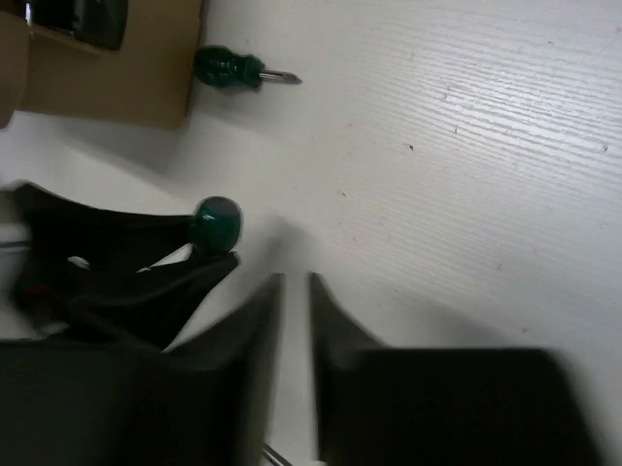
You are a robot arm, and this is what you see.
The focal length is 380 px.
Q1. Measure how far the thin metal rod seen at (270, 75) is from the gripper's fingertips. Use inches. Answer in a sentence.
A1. The thin metal rod seen at (270, 75) lies roughly 9 in from the fingertips.

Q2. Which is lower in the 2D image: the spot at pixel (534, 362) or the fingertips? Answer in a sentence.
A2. The spot at pixel (534, 362) is lower in the 2D image.

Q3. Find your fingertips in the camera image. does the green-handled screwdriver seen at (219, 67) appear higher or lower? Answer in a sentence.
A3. In the camera image, the green-handled screwdriver seen at (219, 67) appears higher than the fingertips.

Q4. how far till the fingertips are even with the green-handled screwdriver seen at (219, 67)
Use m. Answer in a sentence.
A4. The forward offset of the green-handled screwdriver seen at (219, 67) from the gripper's fingertips along the tool axis is 0.23 m.

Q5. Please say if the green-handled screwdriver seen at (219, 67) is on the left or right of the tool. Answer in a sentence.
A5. Compared with the jaws, the green-handled screwdriver seen at (219, 67) is off to the left.

